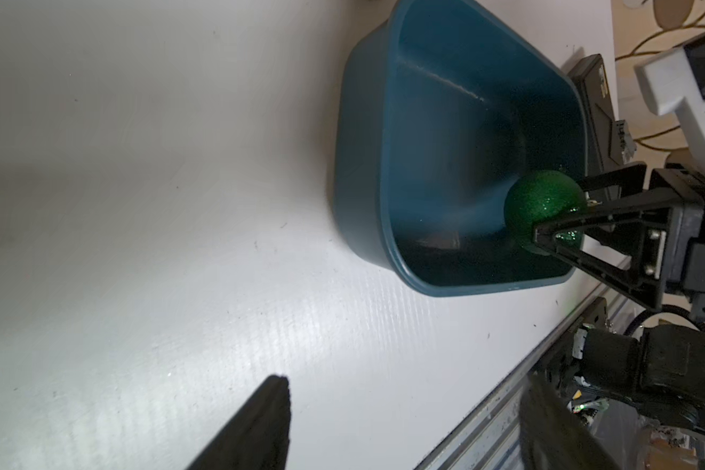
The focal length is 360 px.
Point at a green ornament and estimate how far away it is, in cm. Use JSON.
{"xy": [540, 199], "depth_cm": 26.6}
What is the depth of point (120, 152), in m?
0.151
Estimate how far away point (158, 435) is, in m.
0.159
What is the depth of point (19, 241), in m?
0.131
